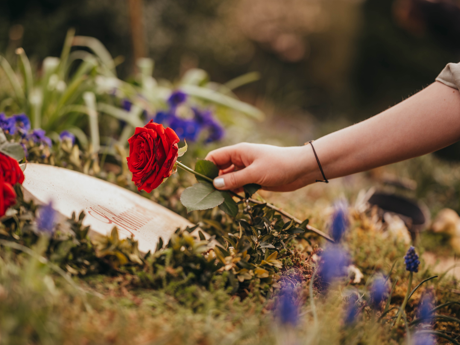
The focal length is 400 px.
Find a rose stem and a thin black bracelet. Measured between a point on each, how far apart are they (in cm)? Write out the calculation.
Rose stem: pixel (261, 202), depth ≈ 57.7 cm
Thin black bracelet: pixel (319, 164), depth ≈ 54.3 cm
Offset in the image plane ≈ 9.1 cm
Depth offset = 57.7 − 54.3 = 3.4 cm
Straight-line distance = √(offset in the image plane² + depth offset²) = √(9.1² + 3.4²) = 9.7 cm
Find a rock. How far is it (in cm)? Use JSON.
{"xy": [101, 205], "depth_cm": 55.3}
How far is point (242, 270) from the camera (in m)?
0.466
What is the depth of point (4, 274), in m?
0.359
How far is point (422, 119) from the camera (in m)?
0.518
